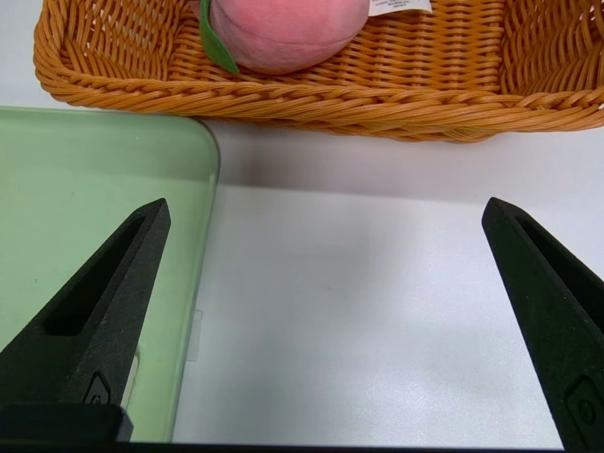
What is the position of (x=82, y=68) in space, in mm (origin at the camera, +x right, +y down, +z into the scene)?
(-121, -88, 221)

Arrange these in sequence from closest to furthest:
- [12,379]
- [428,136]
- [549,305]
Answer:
[12,379]
[549,305]
[428,136]

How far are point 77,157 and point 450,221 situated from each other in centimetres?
26.1

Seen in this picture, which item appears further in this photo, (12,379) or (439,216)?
(439,216)

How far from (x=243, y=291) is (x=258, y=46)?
0.145 metres

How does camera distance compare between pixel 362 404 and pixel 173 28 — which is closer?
pixel 362 404

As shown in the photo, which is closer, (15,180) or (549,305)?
(549,305)

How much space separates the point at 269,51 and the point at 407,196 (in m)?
0.122

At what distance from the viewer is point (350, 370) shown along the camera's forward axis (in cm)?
23.9

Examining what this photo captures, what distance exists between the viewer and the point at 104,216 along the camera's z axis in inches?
10.85

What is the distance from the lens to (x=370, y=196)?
0.266 meters

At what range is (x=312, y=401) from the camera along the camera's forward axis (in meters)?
0.237

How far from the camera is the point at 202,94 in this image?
19.3 centimetres

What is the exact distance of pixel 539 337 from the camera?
0.295ft

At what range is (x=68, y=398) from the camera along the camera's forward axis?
62 mm

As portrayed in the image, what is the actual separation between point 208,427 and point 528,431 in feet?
0.589

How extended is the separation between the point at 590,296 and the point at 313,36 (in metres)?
0.189

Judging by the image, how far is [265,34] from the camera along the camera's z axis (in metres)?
0.219

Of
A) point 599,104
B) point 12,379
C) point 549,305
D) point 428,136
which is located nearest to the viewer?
point 12,379

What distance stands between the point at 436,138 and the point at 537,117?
0.268 feet

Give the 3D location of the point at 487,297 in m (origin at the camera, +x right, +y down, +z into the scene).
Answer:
(0.110, 0.042, 0.244)

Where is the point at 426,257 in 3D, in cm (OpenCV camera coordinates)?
(7.6, 1.9, 25.3)

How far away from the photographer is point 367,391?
9.28 inches
